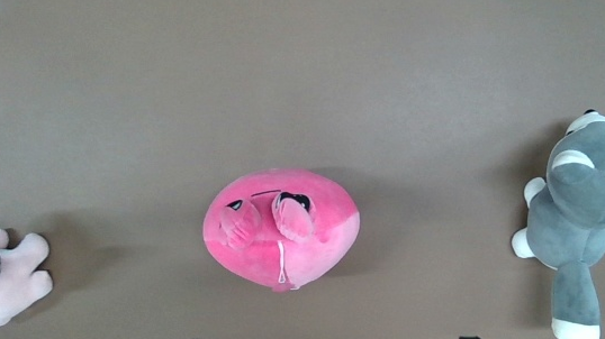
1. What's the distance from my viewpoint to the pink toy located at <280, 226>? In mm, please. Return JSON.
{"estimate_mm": 435}
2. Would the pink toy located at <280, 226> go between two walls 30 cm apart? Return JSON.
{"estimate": true}
